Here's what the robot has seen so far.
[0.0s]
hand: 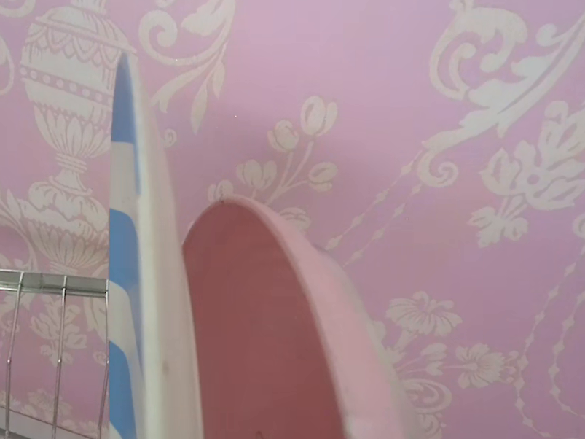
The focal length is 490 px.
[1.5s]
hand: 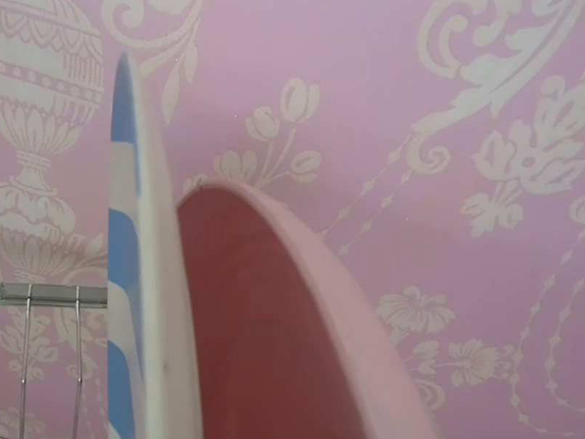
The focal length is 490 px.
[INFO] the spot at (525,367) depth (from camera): 40.6 centimeters
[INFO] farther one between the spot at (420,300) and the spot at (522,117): the spot at (420,300)
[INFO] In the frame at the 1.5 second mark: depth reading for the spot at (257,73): 27.4 centimeters
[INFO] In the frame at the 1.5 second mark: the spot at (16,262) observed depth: 34.3 centimeters
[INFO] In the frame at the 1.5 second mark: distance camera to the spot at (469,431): 45.0 centimeters
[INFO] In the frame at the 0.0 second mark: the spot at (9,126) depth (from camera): 31.6 centimeters
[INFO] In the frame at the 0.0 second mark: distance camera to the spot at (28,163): 33.2 centimeters
